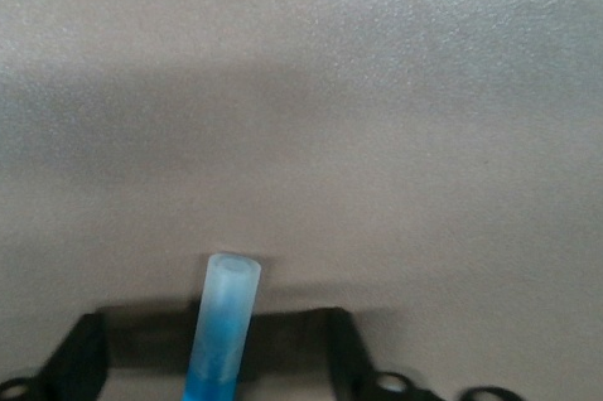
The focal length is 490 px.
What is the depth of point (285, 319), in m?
0.150
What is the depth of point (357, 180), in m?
0.141
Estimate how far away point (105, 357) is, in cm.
15.2
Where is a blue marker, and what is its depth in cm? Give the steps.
Position in the image: (234, 275)
Edges: (192, 351), (240, 360)
Apparent size = √((240 - 192)² + (360 - 351)²) = 49 px
Actual size ≈ 1.4 cm
Distance from the camera = focal length × actual size / apparent size = 490 × 1.4 / 49 = 14.0 cm
